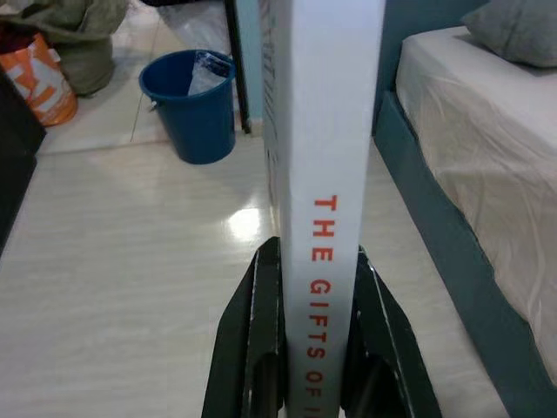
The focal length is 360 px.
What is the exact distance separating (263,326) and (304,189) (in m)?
0.027

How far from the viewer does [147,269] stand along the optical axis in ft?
3.059

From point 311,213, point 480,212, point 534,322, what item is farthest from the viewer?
point 480,212

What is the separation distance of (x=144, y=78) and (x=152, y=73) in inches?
2.39

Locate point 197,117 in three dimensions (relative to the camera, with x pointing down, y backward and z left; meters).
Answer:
(-0.277, -1.059, 0.249)

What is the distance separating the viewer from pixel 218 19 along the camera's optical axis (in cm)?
123.8

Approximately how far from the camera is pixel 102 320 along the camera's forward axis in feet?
2.799

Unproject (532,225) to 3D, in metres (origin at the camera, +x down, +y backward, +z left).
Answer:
(0.024, -0.595, -0.418)

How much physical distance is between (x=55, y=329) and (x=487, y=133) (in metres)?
1.033

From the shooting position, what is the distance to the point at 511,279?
2.067 ft

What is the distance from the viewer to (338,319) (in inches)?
2.65

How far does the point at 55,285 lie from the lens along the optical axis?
901mm

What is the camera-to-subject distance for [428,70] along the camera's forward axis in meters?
0.872

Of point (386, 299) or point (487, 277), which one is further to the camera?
point (487, 277)

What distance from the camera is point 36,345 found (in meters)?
0.822

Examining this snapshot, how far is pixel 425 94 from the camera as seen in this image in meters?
0.885

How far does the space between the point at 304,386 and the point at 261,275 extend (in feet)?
0.079

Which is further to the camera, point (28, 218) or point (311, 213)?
point (28, 218)

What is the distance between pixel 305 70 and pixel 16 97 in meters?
1.461

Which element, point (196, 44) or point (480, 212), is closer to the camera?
point (480, 212)

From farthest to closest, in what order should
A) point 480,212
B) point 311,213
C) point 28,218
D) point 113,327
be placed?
point 28,218
point 113,327
point 480,212
point 311,213

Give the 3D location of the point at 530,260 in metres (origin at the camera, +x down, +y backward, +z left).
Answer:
(0.081, -0.593, -0.413)

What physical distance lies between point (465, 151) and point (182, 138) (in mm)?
802
